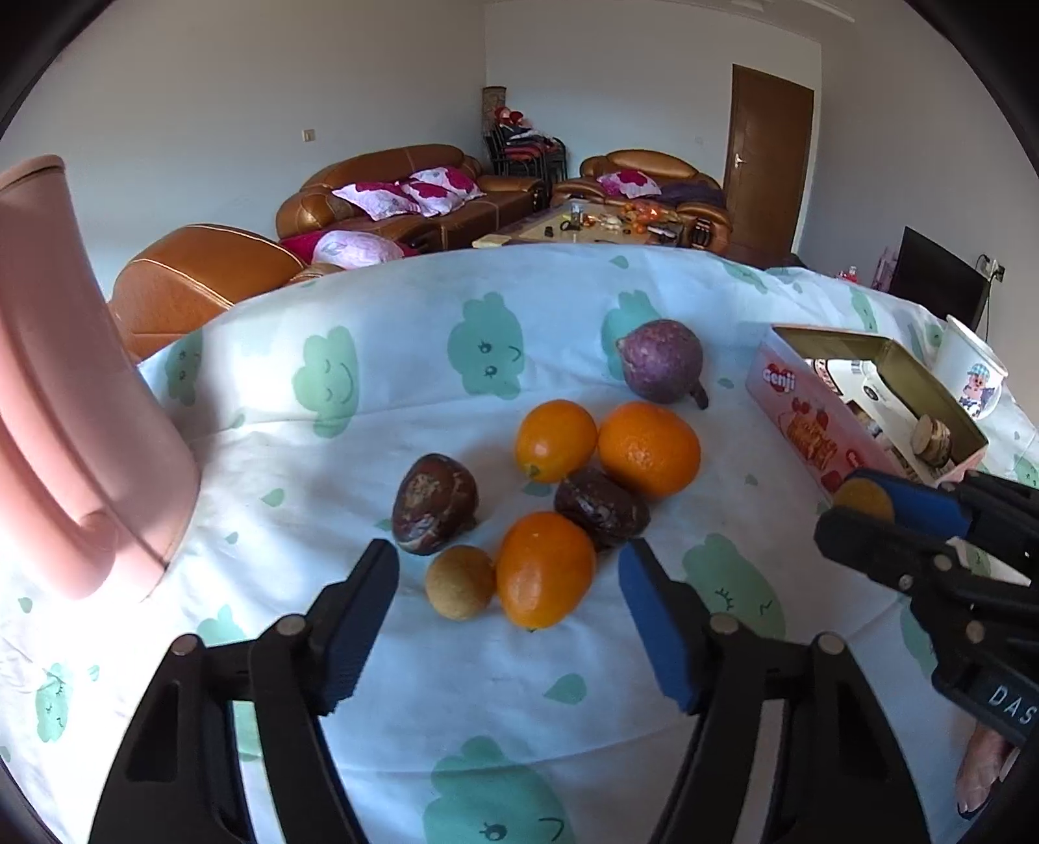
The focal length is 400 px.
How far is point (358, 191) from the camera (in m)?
1.836
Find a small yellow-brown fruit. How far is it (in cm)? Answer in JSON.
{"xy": [460, 578], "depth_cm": 12.7}
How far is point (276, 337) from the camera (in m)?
0.206
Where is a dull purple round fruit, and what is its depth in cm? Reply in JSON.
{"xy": [662, 356], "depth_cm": 19.6}
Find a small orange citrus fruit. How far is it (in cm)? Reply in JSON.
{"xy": [647, 446], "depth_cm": 15.4}
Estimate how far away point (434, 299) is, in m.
0.216
